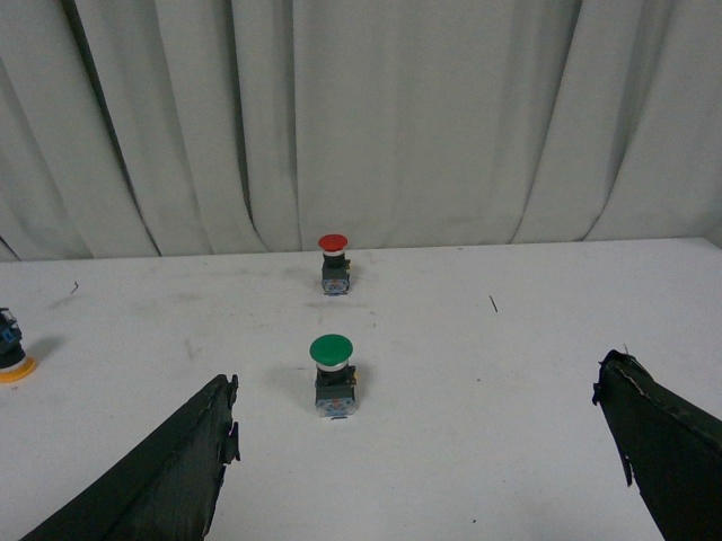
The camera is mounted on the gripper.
- how far do I still have to push forward to be even with the green button located at (332, 349)
Give it in cm. Leave out the unit.
= 23.3
- Operator check: the green button located at (332, 349) left or right of TCP?
= left
